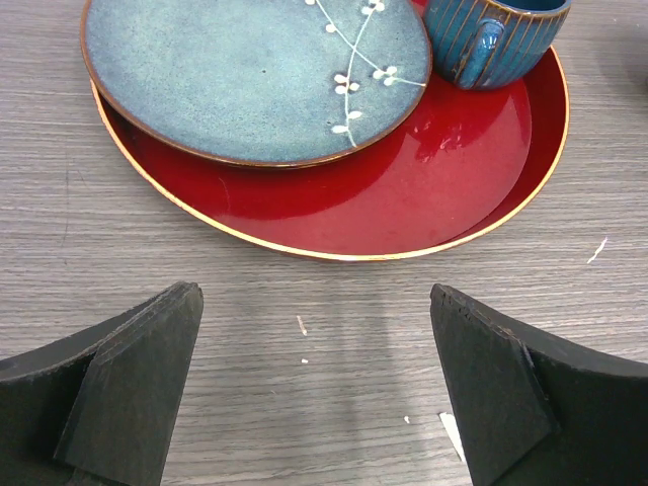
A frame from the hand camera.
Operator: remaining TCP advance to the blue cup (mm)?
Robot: 146
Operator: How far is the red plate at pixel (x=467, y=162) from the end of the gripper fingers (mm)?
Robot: 157
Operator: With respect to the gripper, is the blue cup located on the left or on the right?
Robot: right
